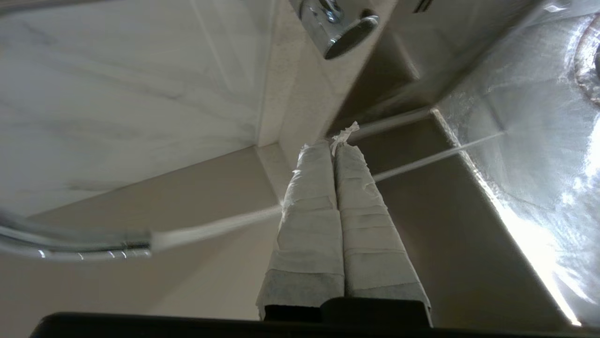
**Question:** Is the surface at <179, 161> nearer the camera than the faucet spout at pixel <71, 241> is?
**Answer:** Nope.

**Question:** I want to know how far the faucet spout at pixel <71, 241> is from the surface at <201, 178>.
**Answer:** It comes to 36.2 cm.

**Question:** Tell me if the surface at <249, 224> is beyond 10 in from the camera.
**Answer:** Yep.

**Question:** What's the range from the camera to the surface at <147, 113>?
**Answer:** It's roughly 37.0 cm from the lens.

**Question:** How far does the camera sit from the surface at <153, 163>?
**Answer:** I'd say 49.3 cm.

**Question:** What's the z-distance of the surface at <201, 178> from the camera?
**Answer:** It's 55.9 cm away.

